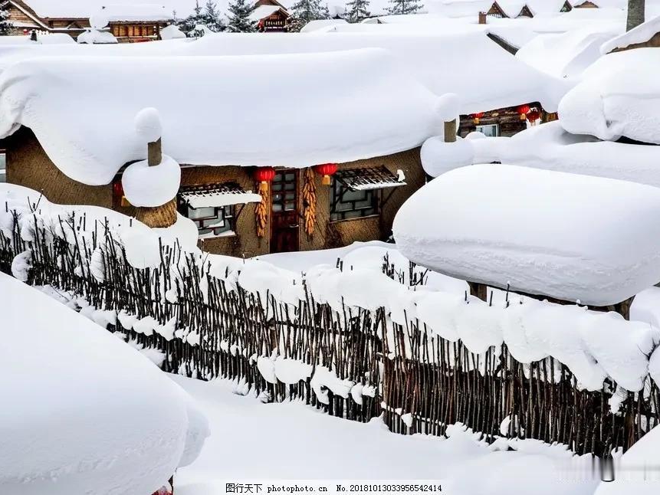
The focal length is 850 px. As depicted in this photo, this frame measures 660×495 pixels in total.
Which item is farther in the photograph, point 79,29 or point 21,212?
point 79,29

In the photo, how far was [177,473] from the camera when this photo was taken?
5.77 meters

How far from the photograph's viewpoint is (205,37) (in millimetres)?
17781

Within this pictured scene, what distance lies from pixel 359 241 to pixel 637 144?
5033 mm

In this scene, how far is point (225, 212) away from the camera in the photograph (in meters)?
14.3

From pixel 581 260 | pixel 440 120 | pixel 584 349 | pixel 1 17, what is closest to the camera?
pixel 584 349

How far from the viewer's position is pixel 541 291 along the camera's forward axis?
6984 millimetres

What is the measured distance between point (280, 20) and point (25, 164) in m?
33.5

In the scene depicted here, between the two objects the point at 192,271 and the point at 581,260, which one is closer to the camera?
the point at 581,260

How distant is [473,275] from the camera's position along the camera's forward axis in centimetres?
731

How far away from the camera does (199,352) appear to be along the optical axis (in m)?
7.90

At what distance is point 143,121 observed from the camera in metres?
12.1

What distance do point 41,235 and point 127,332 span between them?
181 centimetres

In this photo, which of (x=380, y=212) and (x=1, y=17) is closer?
(x=380, y=212)

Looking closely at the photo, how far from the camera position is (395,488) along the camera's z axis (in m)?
5.49

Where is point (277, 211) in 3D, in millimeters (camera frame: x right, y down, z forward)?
(-915, -617, 14703)

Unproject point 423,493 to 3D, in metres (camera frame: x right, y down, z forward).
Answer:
(0.60, 1.57, 5.41)

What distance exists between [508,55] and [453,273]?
497 inches

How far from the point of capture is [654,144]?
13828 millimetres

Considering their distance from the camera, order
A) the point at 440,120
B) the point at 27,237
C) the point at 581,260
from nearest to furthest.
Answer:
the point at 581,260
the point at 27,237
the point at 440,120

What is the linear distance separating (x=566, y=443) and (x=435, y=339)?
120 centimetres

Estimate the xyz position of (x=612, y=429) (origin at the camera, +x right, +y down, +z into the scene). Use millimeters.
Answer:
(1838, 1186, 5535)

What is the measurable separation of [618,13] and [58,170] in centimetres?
4100
